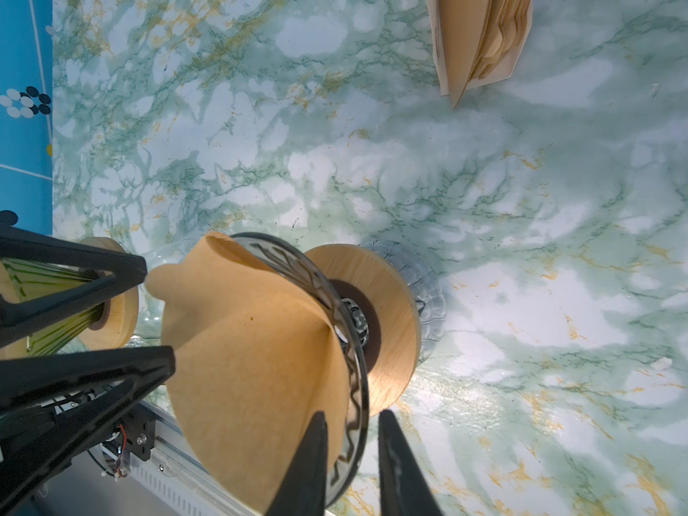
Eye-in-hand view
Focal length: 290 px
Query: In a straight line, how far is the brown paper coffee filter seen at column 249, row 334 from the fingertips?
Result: ~3.1 inches
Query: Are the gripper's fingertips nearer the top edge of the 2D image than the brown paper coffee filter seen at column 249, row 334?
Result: no
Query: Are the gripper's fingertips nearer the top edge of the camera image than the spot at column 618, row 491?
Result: yes
